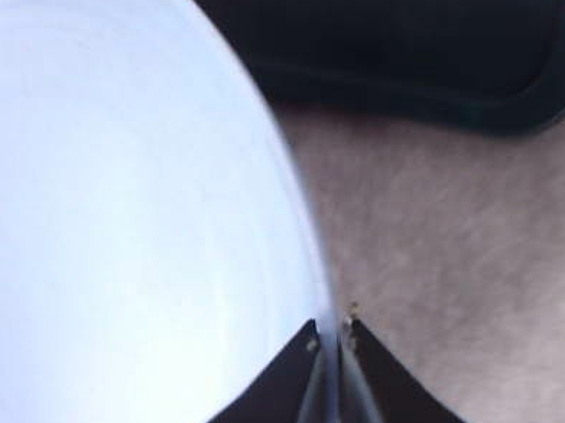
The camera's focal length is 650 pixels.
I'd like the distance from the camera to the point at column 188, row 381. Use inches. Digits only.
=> 6.7
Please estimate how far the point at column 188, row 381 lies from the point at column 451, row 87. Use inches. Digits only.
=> 4.9
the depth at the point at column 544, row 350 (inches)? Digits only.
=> 7.8
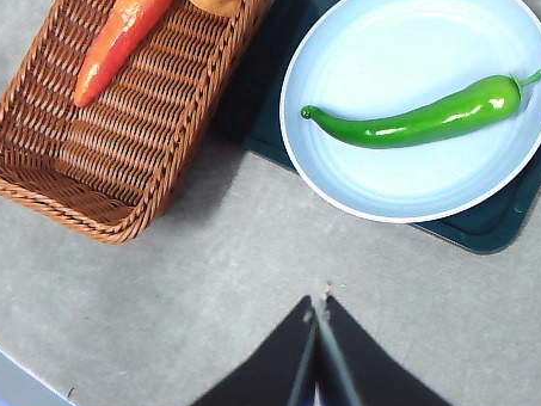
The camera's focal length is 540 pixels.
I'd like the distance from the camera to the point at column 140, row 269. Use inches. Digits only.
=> 18.3
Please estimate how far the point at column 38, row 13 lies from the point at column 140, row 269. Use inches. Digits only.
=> 12.7
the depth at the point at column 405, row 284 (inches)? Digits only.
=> 14.8
